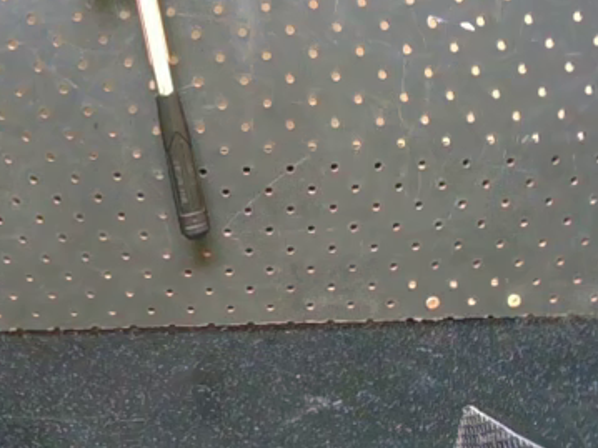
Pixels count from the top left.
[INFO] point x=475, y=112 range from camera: 32.6 centimetres
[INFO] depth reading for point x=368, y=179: 33.1 centimetres
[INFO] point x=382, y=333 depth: 35.6 centimetres
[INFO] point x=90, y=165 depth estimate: 31.0 centimetres
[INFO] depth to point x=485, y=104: 32.5 centimetres
